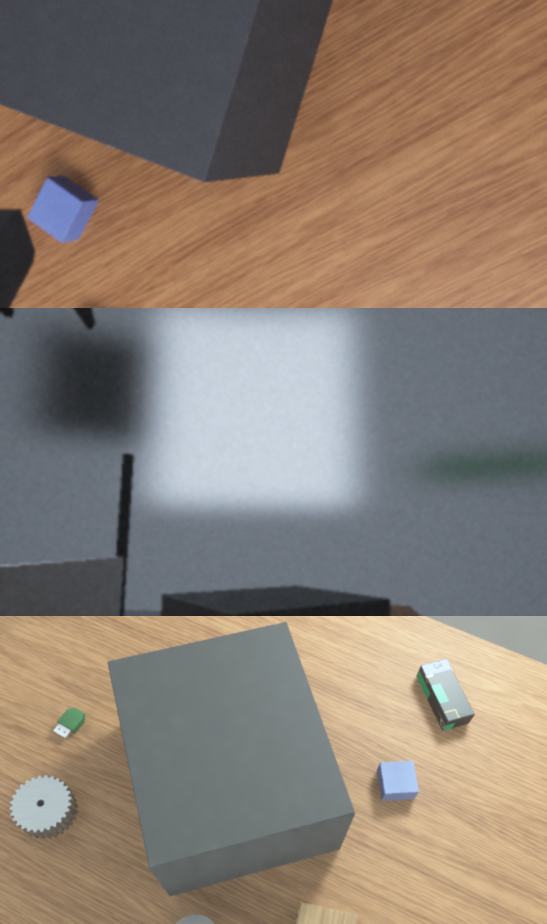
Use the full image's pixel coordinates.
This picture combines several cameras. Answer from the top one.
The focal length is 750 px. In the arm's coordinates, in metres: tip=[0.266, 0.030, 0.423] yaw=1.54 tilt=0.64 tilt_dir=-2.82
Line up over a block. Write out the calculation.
Block: at (63, 208)
Spot straight below the gripper: (515, 159)
Gap right in the image ~ -0.285 m
Gap up in the image ~ -0.036 m
Image right, in the arm's axes = (cos(yaw), sin(yaw)) = (cos(1.54), sin(1.54)) = (0.031, 1.000)
Image up, in the arm's axes = (-sin(yaw), cos(yaw)) = (-1.000, 0.031)
Move = gap right * image right + gap up * image up = -0.285 * (0.031, 1.000) + (-0.036) * (-1.000, 0.031) = (0.027, -0.286) m
Goal = tip + move = (0.266, 0.030) + (0.027, -0.286) = (0.293, -0.256) m
Distance to move = sqrt(0.027**2 + (-0.286)**2) = 0.287 m
Already lined up (within 0.02 m)? 0.287 >= 0.02, so no
